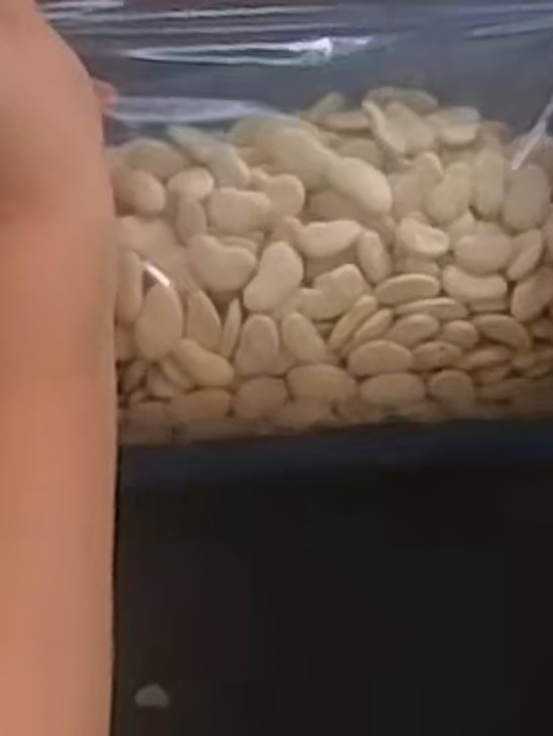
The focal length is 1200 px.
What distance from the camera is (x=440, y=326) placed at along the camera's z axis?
0.386 metres

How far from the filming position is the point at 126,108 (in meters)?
0.390

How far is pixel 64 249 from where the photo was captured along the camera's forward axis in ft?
1.150

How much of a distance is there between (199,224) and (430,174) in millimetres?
77

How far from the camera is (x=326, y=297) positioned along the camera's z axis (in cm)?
38.3

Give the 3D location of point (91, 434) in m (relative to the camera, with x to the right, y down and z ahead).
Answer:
(-0.054, 0.019, 0.354)

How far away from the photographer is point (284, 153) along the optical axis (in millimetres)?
396

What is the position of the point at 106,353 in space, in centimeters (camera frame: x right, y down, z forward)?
(-5.2, -0.5, 36.8)

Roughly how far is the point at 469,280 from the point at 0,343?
14.7 cm

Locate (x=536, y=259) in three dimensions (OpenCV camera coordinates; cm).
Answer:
(8.4, -3.5, 38.3)

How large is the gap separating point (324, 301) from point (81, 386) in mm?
83

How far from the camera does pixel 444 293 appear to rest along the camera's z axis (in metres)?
0.384

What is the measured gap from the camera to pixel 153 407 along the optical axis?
1.335ft

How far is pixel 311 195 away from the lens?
1.307 ft

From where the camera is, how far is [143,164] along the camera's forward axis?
1.344ft
